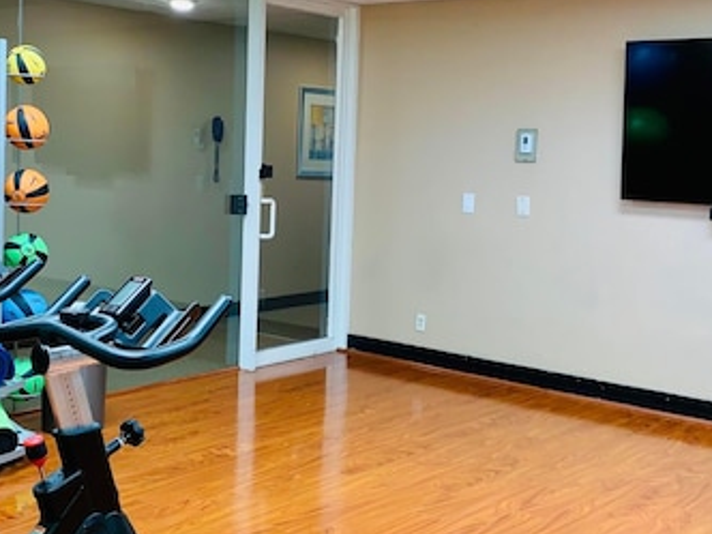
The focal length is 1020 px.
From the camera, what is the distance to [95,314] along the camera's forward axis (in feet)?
7.60

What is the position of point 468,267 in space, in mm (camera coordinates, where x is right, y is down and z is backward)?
(745, -3, -6812)

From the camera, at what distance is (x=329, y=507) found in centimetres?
425

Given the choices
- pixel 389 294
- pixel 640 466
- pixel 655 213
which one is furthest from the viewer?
pixel 389 294

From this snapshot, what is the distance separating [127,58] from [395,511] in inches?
122

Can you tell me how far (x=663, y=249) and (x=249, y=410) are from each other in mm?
2548

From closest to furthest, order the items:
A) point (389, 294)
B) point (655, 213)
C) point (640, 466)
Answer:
point (640, 466), point (655, 213), point (389, 294)

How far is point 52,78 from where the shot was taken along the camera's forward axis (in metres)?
5.40

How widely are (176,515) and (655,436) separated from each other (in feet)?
9.04

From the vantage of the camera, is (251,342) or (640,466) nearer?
(640,466)

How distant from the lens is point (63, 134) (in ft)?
18.0

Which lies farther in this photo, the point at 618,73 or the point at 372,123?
the point at 372,123

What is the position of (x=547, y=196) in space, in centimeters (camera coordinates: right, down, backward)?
(120, -44, -641)

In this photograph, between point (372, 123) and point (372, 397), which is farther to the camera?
point (372, 123)

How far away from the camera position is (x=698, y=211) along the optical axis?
5.82 m

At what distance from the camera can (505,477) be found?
4.76 m

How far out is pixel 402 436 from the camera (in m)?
5.34

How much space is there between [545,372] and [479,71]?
1.98m

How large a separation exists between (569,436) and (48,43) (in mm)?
3480

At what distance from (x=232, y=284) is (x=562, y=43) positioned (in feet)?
8.50

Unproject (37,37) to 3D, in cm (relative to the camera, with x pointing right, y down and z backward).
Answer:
(-169, -122, -534)

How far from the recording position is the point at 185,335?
89.3 inches

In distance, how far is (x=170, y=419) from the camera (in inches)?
214
